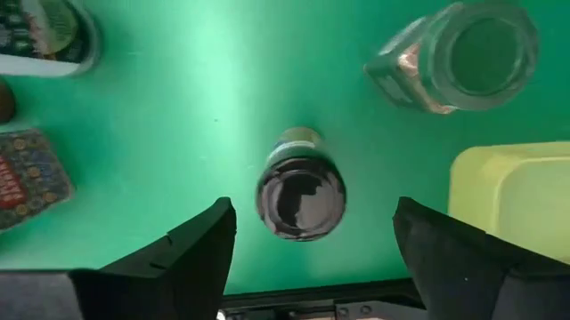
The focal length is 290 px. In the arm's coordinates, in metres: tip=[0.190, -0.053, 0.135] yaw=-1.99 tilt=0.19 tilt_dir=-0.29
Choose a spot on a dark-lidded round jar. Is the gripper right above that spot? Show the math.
Dark-lidded round jar: pixel (299, 196)
Spot straight below the gripper: (311, 199)
Gap right in the image ≈ -0.005 m
Gap up in the image ≈ 0.002 m
Image right, in the arm's axes = (cos(yaw), sin(yaw)) = (cos(-1.99), sin(-1.99)) = (-0.407, -0.913)
Image up, in the arm's axes = (-sin(yaw), cos(yaw)) = (0.913, -0.407)
Move = gap right * image right + gap up * image up = -0.005 * (-0.407, -0.913) + 0.002 * (0.913, -0.407) = (0.004, 0.004) m
Goal = tip + move = (0.190, -0.053) + (0.004, 0.004) = (0.194, -0.049) m
Distance to move = sqrt(0.004^2 + 0.004^2) = 0.006 m
Lined up (within 0.02 m)? 0.006 < 0.02, so yes
